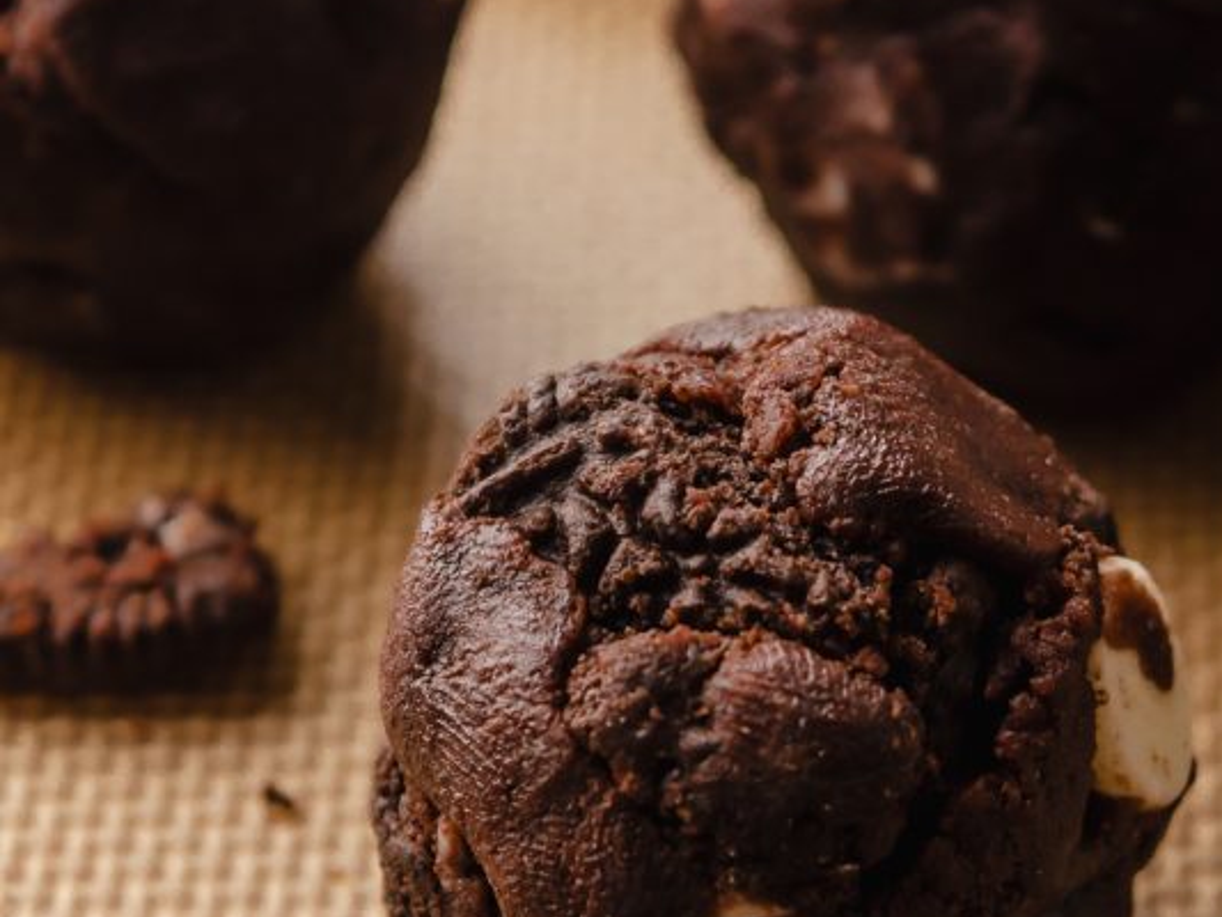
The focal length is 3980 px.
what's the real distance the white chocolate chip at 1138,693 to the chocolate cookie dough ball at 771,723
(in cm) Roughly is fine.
Just about 2 cm.
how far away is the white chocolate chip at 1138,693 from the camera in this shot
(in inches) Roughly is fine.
About 8 in from the camera.
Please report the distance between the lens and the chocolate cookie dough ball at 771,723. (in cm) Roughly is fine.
It's roughly 19 cm from the lens.
